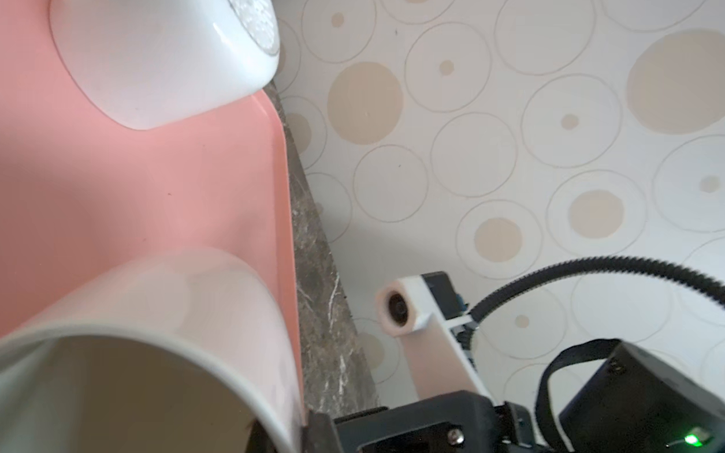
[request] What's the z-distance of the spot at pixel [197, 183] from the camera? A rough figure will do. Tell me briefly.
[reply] In camera coordinates, the spot at pixel [197, 183] has a depth of 10 inches.
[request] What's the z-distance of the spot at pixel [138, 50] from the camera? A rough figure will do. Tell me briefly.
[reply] In camera coordinates, the spot at pixel [138, 50] has a depth of 6 inches.
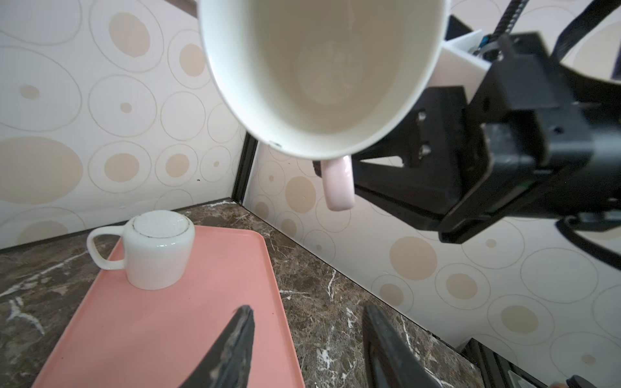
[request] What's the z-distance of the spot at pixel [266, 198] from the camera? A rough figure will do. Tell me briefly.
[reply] In camera coordinates, the spot at pixel [266, 198] has a depth of 28 inches.
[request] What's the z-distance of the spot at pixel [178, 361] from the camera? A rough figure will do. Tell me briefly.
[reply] In camera coordinates, the spot at pixel [178, 361] has a depth of 10 inches.
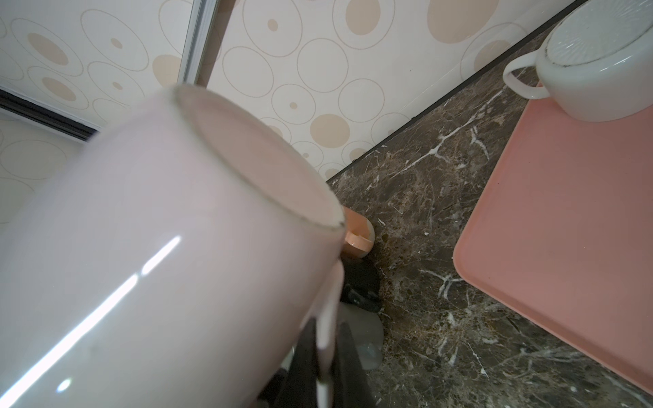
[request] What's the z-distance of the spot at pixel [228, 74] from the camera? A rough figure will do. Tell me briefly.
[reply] In camera coordinates, the spot at pixel [228, 74] has a depth of 19 inches.
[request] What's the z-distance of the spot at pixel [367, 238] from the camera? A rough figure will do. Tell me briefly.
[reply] In camera coordinates, the spot at pixel [367, 238] has a depth of 17 inches.
